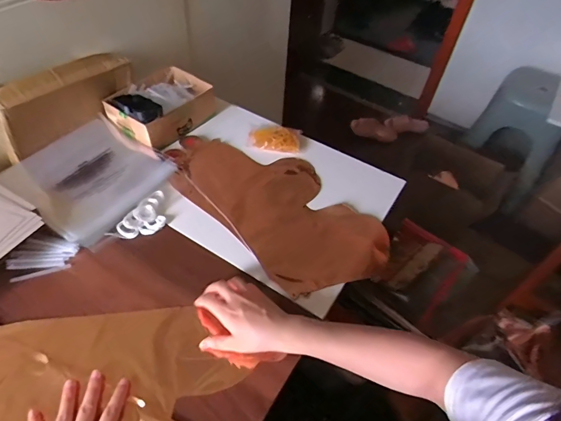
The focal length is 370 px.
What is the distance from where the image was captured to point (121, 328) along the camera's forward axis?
0.495 m

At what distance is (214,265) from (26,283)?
0.271 metres

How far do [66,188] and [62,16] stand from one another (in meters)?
0.366

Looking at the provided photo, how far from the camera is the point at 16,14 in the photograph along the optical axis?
699 mm

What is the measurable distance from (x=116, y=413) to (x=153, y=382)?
0.051 metres

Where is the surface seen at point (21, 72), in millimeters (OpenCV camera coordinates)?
(-516, -274, 739)

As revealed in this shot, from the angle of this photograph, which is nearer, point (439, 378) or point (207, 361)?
point (439, 378)

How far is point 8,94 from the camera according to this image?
573mm

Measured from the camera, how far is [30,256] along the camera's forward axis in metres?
0.563

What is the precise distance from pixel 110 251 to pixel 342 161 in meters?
0.466

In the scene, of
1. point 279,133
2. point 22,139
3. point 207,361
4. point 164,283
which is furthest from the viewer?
point 279,133

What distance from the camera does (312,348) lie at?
0.459 meters

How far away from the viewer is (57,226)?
0.590 m

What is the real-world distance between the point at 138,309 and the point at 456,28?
1.767 metres

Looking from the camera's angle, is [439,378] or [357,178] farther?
[357,178]

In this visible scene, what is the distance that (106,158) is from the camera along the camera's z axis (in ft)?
2.286

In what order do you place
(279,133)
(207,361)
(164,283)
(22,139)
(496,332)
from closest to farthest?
(207,361) < (164,283) < (22,139) < (279,133) < (496,332)

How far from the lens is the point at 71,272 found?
0.550 metres

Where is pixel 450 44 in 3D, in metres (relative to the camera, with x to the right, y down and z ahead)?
(0.816, -0.798, 1.787)

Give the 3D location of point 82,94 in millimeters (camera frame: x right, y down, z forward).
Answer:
(-355, -207, 665)

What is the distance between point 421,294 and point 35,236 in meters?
0.867

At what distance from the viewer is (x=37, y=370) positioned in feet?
1.520

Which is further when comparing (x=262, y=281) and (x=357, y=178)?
(x=357, y=178)
